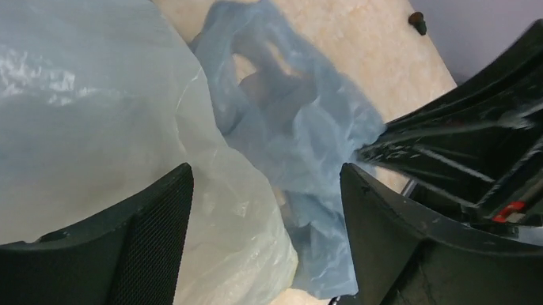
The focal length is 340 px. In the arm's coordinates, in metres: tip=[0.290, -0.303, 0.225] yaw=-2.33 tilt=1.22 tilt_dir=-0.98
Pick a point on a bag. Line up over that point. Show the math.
Bag: pixel (297, 116)
Spot straight below the gripper: (154, 202)
Offset right in the picture ≈ 0.033 m
Offset up in the picture ≈ 0.038 m
Picture right, in the arm's axes = (cos(yaw), sin(yaw)) = (cos(-2.33), sin(-2.33)) = (-0.688, -0.725)
Picture up, in the arm's axes = (-sin(yaw), cos(yaw)) = (0.725, -0.688)
Move = offset right * picture right + offset up * picture up = 0.033 * (-0.688, -0.725) + 0.038 * (0.725, -0.688) = (0.005, -0.050) m
Goal = tip + move = (0.290, -0.303) + (0.005, -0.050) = (0.295, -0.353) m
Distance to move = sqrt(0.005^2 + (-0.050)^2) = 0.050 m
Lined up already (within 0.02 m)? 0.050 >= 0.02, so no
